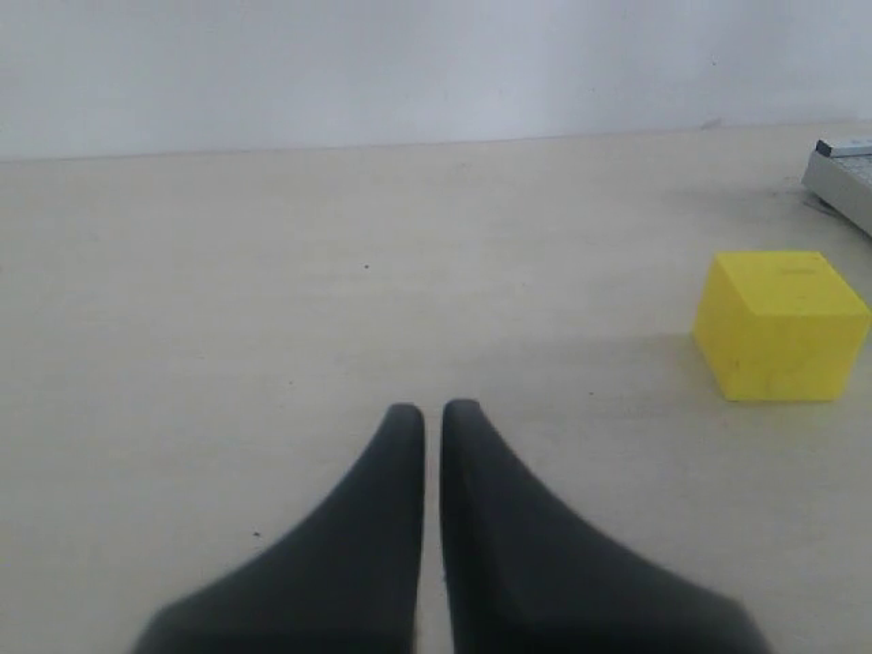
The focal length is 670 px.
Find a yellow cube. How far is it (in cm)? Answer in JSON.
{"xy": [784, 329], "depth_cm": 34.5}
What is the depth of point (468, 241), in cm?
52.1
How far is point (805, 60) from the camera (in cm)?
68.0
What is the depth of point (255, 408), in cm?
37.0
